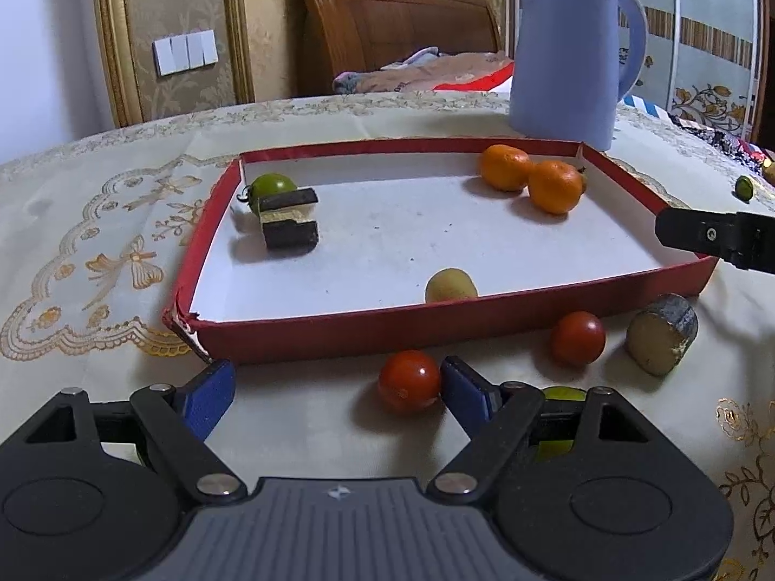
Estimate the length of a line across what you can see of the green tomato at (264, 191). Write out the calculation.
Real size: about 3.2 cm
Opposite edges: (247, 202), (287, 177)
Size in pixels = sqrt((287 - 247)^2 + (202 - 177)^2) = 47 px
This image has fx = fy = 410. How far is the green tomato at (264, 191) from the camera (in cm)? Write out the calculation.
Depth = focal length * real size / size in pixels = 410 * 3.2 / 47 = 27.9 cm
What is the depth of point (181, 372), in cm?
17.7
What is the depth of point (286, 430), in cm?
15.1
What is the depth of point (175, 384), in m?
0.171
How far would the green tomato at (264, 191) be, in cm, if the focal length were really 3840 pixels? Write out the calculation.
Depth = focal length * real size / size in pixels = 3840 * 3.2 / 47 = 261.4 cm
